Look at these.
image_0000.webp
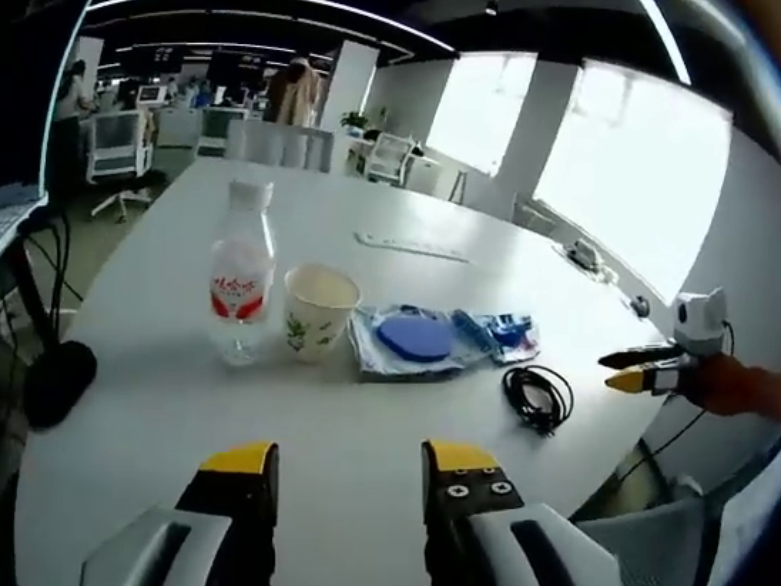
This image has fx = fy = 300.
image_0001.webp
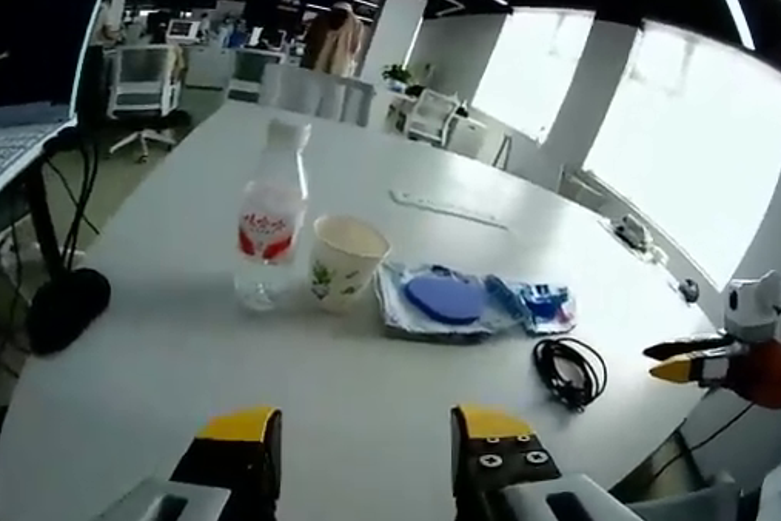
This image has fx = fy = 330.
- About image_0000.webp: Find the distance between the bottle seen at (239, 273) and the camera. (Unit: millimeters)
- Estimated at 213 millimeters.
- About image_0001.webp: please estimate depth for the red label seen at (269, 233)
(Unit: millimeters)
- 243 millimeters.
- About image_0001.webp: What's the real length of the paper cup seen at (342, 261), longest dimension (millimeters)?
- around 93 millimeters
